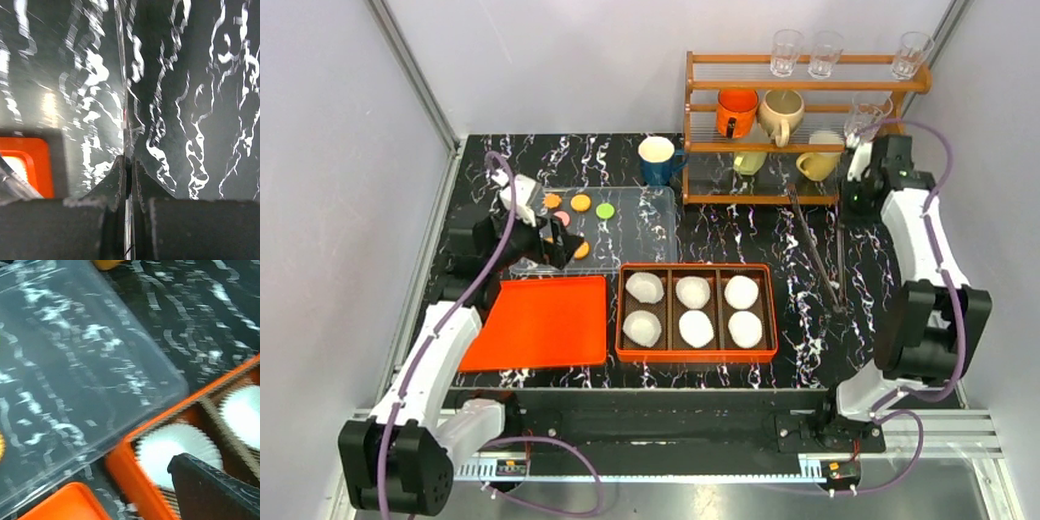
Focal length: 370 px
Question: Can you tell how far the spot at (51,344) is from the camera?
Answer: around 40.9 cm

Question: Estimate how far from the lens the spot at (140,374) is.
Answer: around 42.6 cm

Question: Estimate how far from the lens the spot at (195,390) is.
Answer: around 44.0 cm

